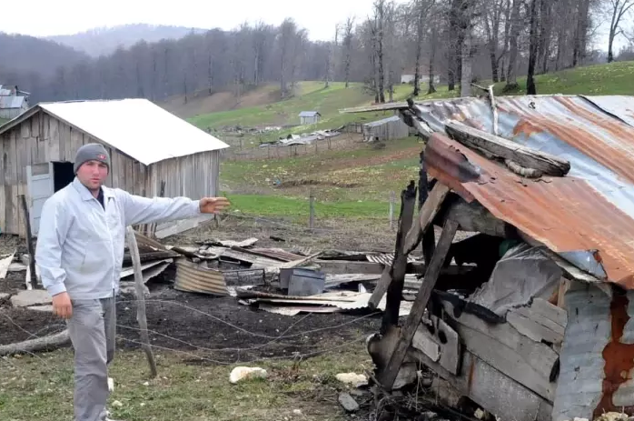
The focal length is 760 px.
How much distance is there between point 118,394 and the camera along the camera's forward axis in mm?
7281

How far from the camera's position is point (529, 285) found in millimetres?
5960

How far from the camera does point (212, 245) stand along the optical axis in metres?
16.4

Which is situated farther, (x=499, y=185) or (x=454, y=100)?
(x=454, y=100)

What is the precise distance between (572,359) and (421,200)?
2.91 m

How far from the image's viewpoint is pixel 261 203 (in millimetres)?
25383

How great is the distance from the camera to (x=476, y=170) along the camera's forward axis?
6070 mm

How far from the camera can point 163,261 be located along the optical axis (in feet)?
44.1

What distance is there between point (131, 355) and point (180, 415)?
284cm

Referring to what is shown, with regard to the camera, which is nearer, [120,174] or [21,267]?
[21,267]

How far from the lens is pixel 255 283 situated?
13.6m

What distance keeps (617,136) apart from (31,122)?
14993 millimetres

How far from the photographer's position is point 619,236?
5.54m

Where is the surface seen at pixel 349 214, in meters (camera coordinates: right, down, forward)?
(0.98, 0.12, 22.97)

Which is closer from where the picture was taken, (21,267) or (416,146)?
(21,267)

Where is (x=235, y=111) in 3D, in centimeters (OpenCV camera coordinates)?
(-846, -1027, 8018)

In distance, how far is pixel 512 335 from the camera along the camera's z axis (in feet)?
19.6

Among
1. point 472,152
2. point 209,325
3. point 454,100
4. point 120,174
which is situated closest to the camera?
point 472,152

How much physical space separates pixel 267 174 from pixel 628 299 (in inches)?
1241

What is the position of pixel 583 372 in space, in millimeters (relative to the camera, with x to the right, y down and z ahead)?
(1942, 1177, 5452)

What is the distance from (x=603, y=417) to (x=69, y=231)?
414 cm

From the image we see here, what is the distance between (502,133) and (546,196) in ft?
4.98

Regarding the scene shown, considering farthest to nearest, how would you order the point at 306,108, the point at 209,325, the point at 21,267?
the point at 306,108, the point at 21,267, the point at 209,325
